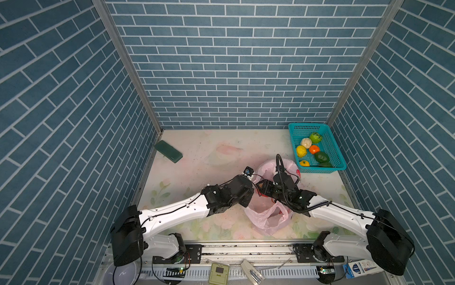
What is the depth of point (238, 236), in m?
0.802
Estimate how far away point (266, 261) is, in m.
0.745
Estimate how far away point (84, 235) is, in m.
0.649
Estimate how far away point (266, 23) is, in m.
0.775
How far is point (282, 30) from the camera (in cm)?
79.6
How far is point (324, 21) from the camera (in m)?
0.771
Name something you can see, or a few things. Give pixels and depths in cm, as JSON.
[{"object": "white small device", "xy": [252, 273], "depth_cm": 69.2}, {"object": "green digital timer", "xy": [218, 275], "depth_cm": 68.7}, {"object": "green rectangular box", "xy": [167, 150], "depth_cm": 112.1}]
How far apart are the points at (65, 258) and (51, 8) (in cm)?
78.6
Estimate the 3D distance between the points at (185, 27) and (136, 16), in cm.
20.8
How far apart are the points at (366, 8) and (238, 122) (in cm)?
84.4
